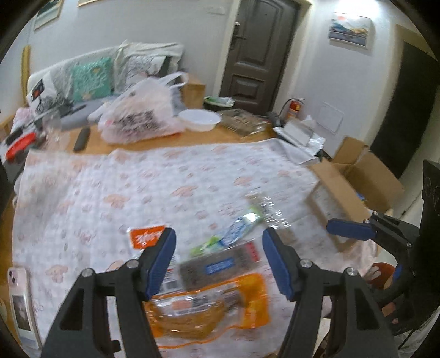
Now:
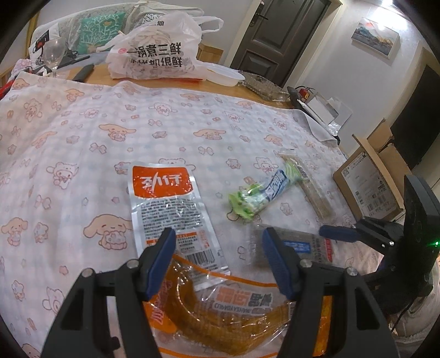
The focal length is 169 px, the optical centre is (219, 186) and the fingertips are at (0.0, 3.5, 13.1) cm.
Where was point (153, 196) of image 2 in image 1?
[145, 247]
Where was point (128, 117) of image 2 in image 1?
[123, 186]
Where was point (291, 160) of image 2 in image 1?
[257, 198]
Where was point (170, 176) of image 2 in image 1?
[155, 232]
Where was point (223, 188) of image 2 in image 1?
[191, 236]
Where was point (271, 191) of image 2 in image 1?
[228, 239]
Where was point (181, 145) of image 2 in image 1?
[162, 206]
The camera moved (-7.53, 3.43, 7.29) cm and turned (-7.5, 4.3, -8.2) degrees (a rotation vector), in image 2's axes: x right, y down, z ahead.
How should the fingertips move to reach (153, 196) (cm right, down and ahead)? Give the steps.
Match in image 1: (145, 247)
Lens distortion: too large to triangulate
Depth by eye ≈ 14.3 cm
Right of the camera ≈ -5.9 cm
Down from the camera ≈ 0.9 cm
From the fingertips = (right, down, depth) − fingertips = (-5.9, 0.9, 14.3) − (0.0, 3.5, 13.1) = (-5.9, -2.6, 1.2) cm
Between the fingers? no
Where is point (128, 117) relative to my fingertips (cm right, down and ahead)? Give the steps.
Match in image 1: (123, 186)
Lens distortion: too large to triangulate
Depth by eye ≈ 20.4 cm
Right of the camera ≈ -13.1 cm
Down from the camera ≈ -10.0 cm
From the fingertips = (right, down, depth) − fingertips = (-13.1, -10.0, 20.4) − (0.0, 3.5, 13.1) = (-13.1, -13.5, 7.3) cm
Between the fingers? no
